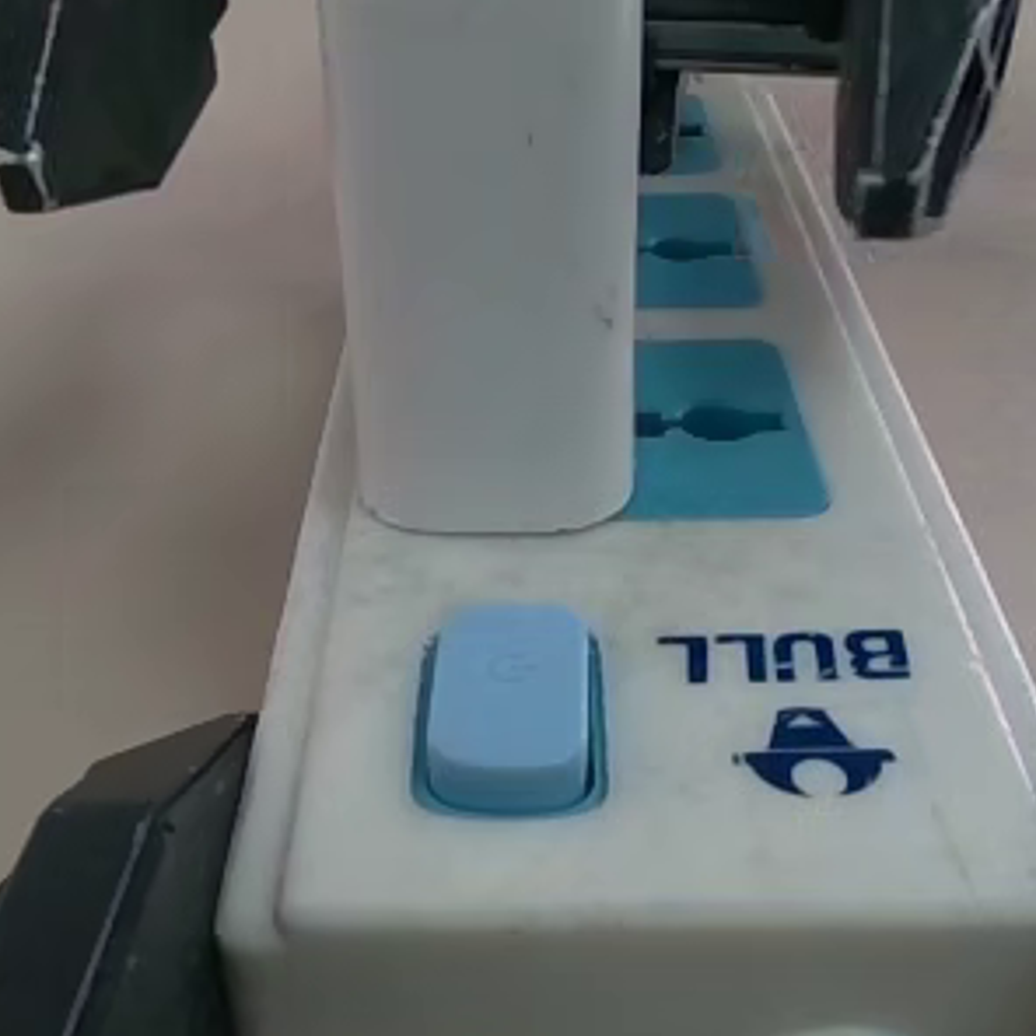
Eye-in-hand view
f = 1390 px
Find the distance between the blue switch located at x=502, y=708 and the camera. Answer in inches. 3.7
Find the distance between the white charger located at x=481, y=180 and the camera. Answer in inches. 3.8
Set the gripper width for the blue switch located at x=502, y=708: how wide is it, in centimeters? 1.2
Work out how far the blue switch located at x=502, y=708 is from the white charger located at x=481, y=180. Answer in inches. 1.5
